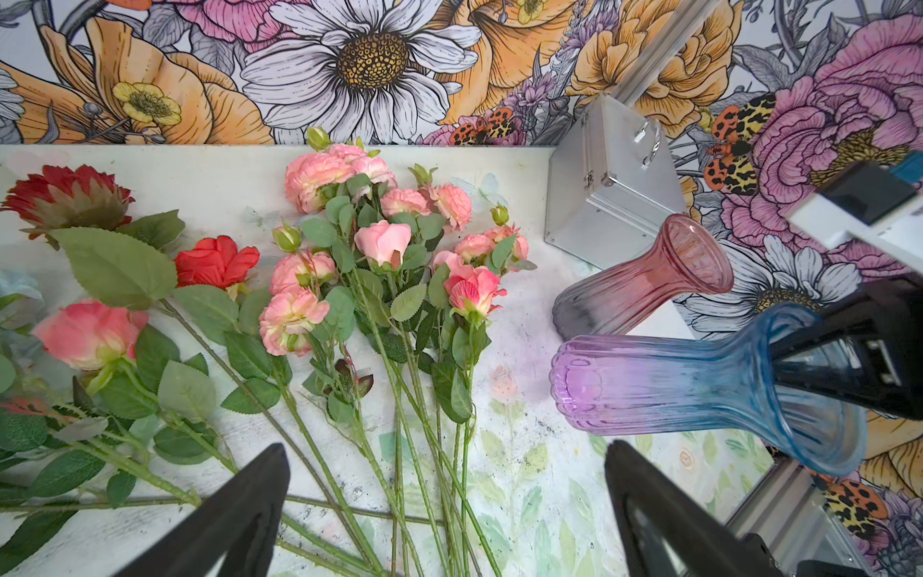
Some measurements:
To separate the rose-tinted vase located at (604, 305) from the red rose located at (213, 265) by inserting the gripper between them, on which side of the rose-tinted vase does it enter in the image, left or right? Left
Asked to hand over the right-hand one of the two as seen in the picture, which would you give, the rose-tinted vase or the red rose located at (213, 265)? The rose-tinted vase
